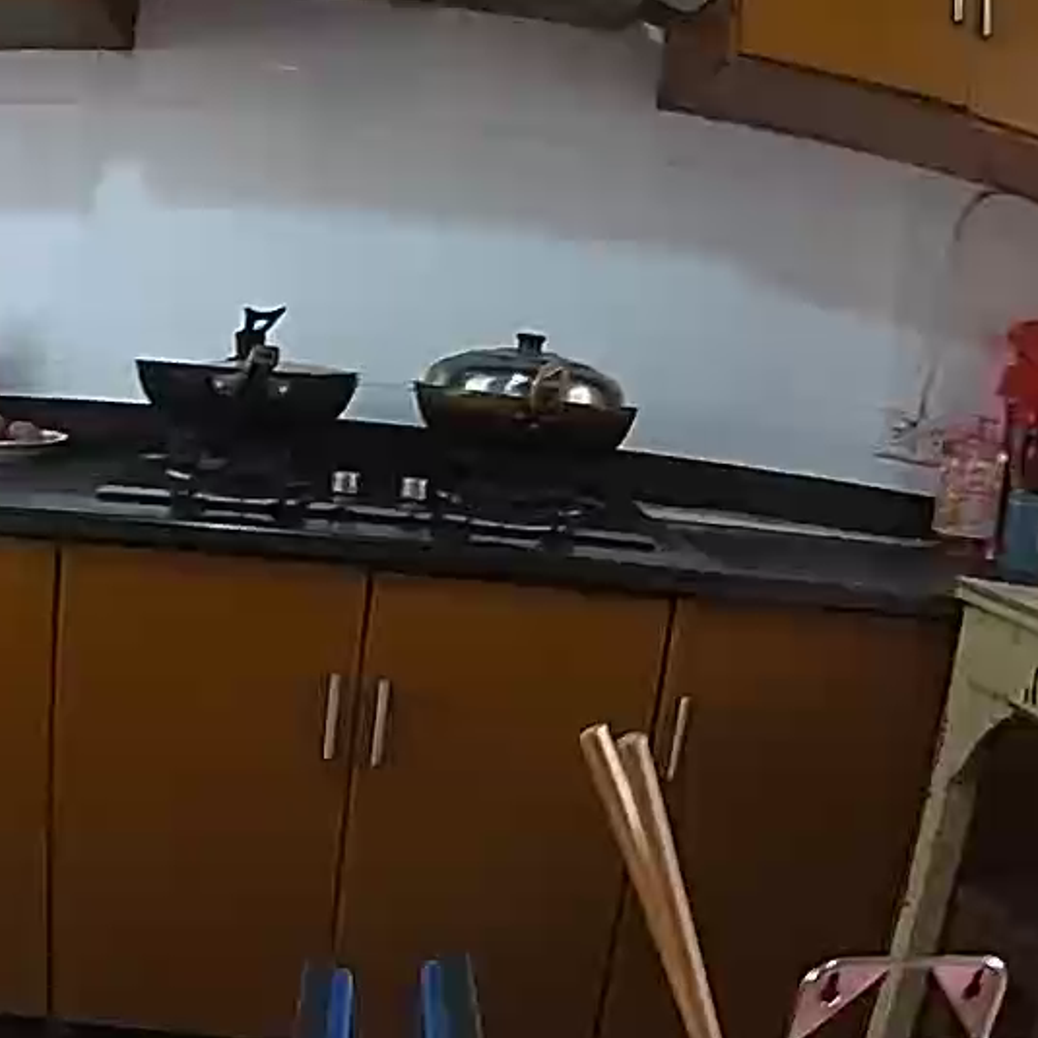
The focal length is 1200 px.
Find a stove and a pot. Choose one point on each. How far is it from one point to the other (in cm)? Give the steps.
Stove: at (280, 495), depth ≈ 153.9 cm
Pot: at (495, 398), depth ≈ 155.0 cm
Offset across the image ≈ 31.1 cm
Depth offset = 155.0 − 153.9 = 1.1 cm
Straight-line distance = √(offset across the image² + depth offset²) = √(31.1² + 1.1²) = 31.1 cm
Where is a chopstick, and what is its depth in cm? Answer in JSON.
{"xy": [625, 775], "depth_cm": 32.8}
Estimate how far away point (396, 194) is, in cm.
181.1
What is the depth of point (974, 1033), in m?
0.372
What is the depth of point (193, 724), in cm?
144.3
